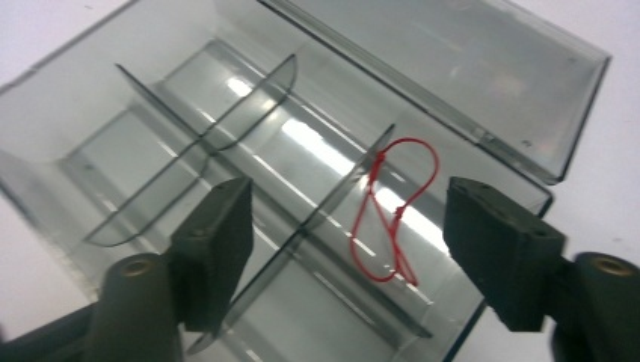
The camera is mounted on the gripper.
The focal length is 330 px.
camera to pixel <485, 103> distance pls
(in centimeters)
17.3
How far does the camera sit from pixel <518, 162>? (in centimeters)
11.6
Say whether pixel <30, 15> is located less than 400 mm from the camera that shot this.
yep
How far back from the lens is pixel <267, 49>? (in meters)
0.189
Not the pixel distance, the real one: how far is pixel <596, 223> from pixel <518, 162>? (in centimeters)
7.4
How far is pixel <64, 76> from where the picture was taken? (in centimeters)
14.8
